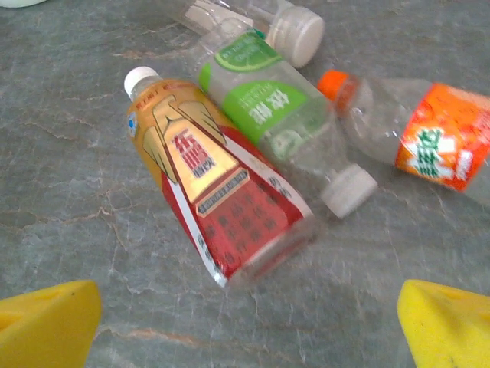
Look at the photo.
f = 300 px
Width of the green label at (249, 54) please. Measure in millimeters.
32 millimeters
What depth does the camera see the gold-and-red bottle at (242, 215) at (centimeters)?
15.9 centimeters
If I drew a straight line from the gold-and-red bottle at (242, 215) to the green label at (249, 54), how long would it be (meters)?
0.113 meters
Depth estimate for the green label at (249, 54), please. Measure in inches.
8.0 inches
